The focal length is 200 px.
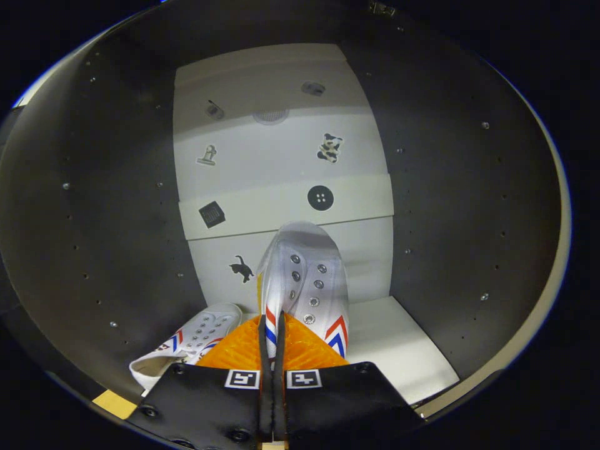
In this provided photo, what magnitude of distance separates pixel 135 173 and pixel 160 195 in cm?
6.0

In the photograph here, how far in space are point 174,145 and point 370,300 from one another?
1.470 feet

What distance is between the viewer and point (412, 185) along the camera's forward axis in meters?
0.23

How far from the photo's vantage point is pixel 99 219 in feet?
0.42

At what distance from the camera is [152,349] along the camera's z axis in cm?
14.7

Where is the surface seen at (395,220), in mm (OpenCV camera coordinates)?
(145, -9, 285)

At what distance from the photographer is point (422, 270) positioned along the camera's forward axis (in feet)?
0.72

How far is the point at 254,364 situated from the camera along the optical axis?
0.07 metres

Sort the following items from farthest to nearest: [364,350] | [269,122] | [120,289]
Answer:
[269,122] → [364,350] → [120,289]

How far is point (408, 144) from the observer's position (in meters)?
0.21

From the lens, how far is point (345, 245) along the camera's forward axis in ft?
0.98

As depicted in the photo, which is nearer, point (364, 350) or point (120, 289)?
point (120, 289)

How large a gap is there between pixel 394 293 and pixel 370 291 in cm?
4.3

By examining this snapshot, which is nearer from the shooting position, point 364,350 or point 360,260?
point 364,350

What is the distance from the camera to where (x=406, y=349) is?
0.17 meters

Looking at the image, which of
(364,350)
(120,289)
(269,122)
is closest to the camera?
(120,289)

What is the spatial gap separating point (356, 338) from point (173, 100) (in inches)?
21.27

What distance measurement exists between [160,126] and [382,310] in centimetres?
48.3

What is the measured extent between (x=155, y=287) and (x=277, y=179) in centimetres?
23.6

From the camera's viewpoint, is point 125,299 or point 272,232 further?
point 272,232

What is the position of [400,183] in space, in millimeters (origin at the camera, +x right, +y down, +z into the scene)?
(139, -66, 253)

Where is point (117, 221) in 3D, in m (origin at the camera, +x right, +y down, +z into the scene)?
(-0.192, -0.007, 0.154)

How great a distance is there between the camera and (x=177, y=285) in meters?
0.24
